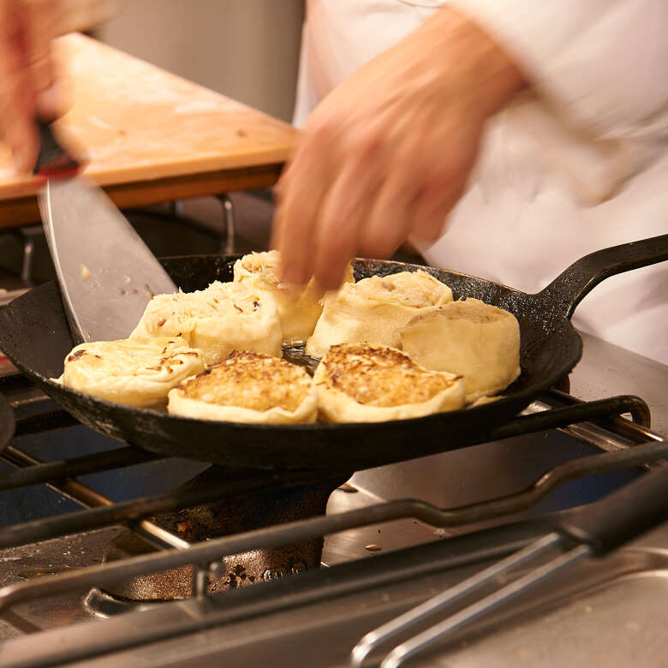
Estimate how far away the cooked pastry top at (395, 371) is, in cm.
115.6
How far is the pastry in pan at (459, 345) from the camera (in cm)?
121.2
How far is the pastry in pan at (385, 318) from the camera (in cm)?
126.5
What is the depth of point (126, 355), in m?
1.179
